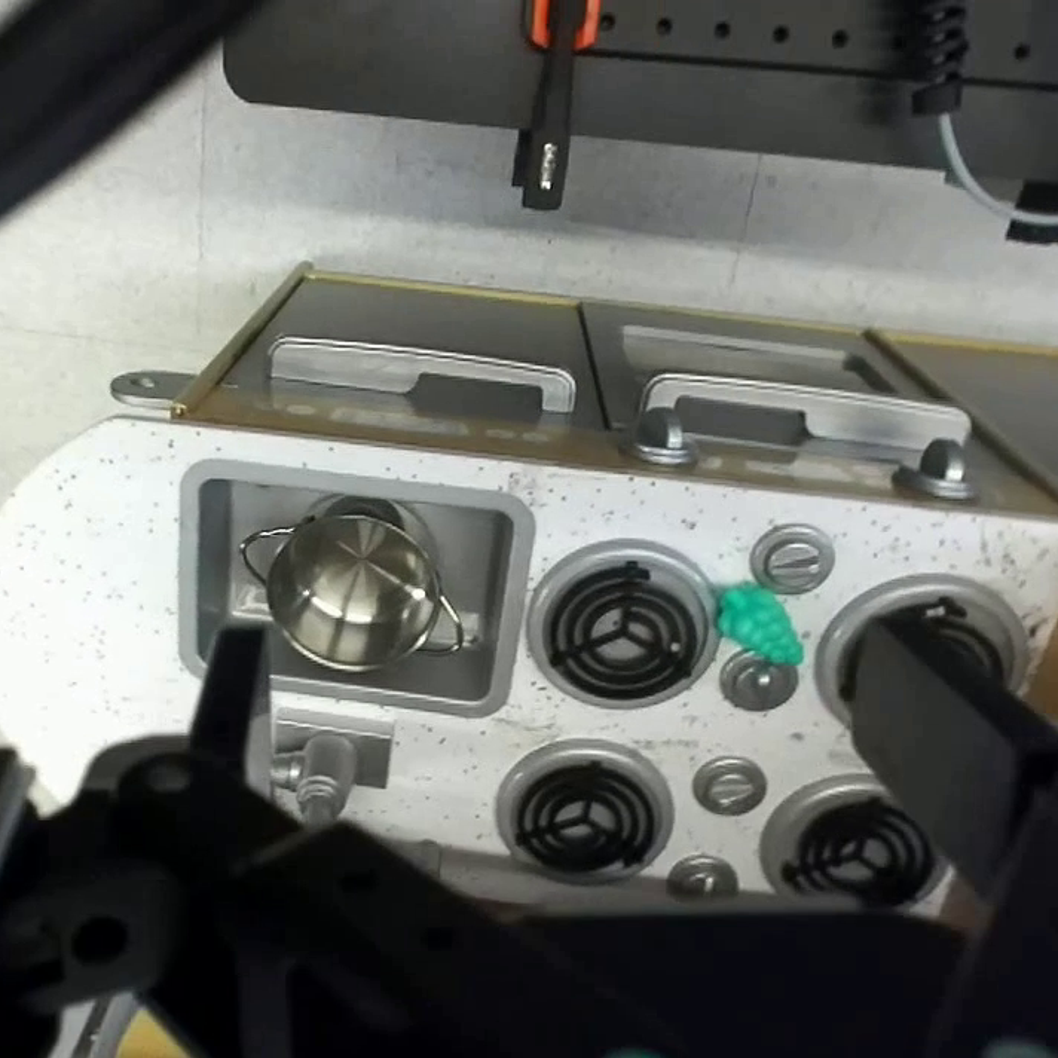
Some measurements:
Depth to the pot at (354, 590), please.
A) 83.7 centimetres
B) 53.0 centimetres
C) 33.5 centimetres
A)
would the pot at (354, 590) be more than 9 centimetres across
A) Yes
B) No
A)
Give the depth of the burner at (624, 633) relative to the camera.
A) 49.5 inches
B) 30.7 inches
B)
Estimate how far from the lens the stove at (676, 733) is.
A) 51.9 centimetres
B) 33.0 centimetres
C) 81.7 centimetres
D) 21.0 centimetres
C)
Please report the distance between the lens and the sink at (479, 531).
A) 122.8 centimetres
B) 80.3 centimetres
B)
